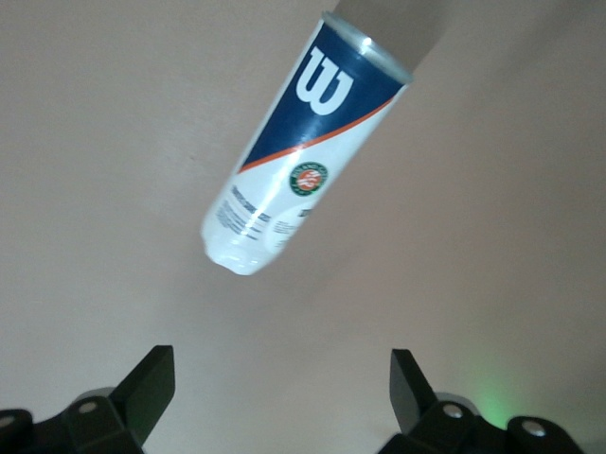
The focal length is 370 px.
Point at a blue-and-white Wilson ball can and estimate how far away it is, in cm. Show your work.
Pixel: (294, 161)
Edge pixels: (260, 127), (335, 179)
Size in pixels = √((335 − 260)² + (179 − 127)²) = 91 px
Actual size ≈ 6.6 cm
Depth = focal length × actual size ÷ size in pixels = 370 × 6.6 ÷ 91 = 26.8 cm
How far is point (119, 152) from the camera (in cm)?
34.5
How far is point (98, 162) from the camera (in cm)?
35.2
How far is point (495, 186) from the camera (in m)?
0.331
